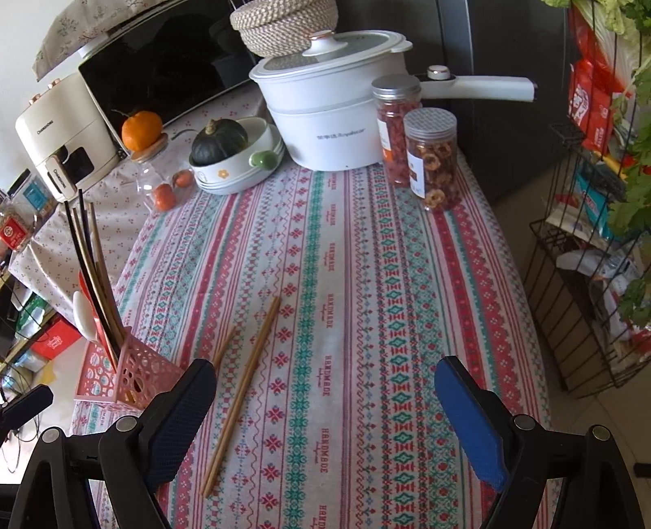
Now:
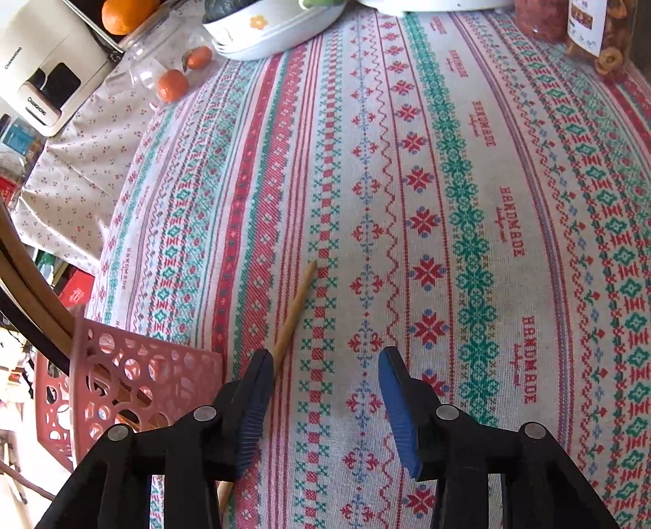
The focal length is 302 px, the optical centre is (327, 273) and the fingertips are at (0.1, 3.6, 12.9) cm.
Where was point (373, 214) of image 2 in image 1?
[265, 307]
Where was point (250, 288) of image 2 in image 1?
[203, 338]
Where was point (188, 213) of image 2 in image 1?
[171, 295]
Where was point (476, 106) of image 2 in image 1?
[331, 246]
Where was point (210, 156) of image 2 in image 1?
[187, 262]
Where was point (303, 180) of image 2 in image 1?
[235, 286]
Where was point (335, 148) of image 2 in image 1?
[253, 269]
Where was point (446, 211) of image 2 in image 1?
[298, 306]
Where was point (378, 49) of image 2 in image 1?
[292, 201]
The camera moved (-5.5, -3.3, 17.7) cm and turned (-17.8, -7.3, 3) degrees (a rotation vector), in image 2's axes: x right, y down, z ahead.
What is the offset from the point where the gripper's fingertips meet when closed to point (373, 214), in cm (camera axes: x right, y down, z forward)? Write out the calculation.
Match in image 1: (265, 307)
Lens distortion: small
Without the rotation = (265, 307) rotated by (17.8, 7.3, -3) degrees = (303, 215)
Parallax in x = 303 - 373 = -70 px
Pixels from centre = 303 - 327 = -24 px
Depth = (focal length * move right - pixels from centre * move ahead) / parallax = (302 * (-5.5) - (-24) * 17.7) / (-70) = (-1661 - (-424.8)) / (-70) = -1236.2 / (-70) = 17.7 cm
Right of the camera = (x - centre x) * depth / focal length = (373 - 327) * 17.7 / 302 = 2.7 cm
Down from the camera = (y - centre y) * depth / focal length = (214 - 273) * 17.7 / 302 = -3.5 cm
Offset = (right, down, depth) - fingertips = (2.7, -3.5, 17.7) - (0.1, 3.6, 12.9) = (2.6, -7.1, 4.8) cm
Between the fingers? no
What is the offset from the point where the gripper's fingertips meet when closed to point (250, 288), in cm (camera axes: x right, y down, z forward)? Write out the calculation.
Match in image 1: (203, 338)
Lens distortion: too large to triangulate
Estimated depth ~ 18.5 cm
Right of the camera = (x - centre x) * depth / focal length = (250 - 327) * 18.5 / 302 = -4.7 cm
Down from the camera = (y - centre y) * depth / focal length = (288 - 273) * 18.5 / 302 = 0.9 cm
Offset = (right, down, depth) - fingertips = (-4.7, 0.9, 18.5) - (0.1, 3.6, 12.9) = (-4.8, -2.7, 5.6) cm
Between the fingers? no
